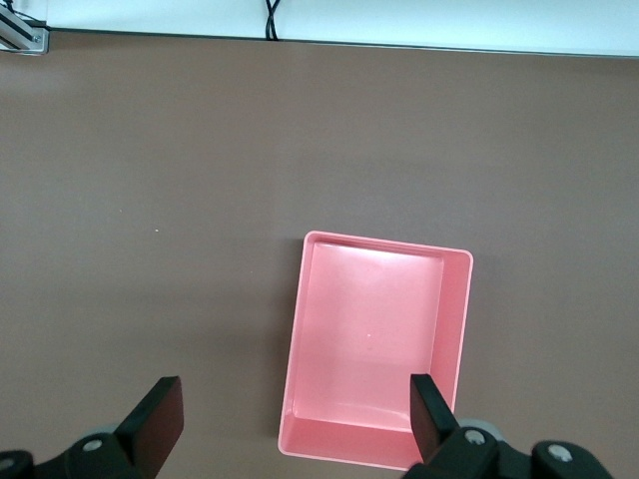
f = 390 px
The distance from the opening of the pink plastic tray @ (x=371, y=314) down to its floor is 8.7cm.
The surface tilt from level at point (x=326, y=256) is 0 degrees.
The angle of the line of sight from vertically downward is 2 degrees.
